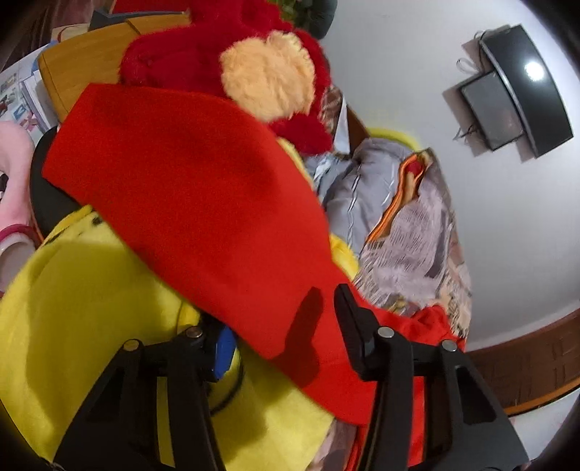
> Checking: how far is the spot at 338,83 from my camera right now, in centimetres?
Around 108.8 centimetres.
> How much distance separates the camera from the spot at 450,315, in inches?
Around 18.2 inches.
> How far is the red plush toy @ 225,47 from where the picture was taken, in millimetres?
Around 141 millimetres.
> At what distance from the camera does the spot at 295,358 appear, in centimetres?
Around 10.7 centimetres.
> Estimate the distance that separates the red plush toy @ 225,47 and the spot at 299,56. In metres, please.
Around 0.099 metres.
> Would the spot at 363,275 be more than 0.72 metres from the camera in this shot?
Nope.
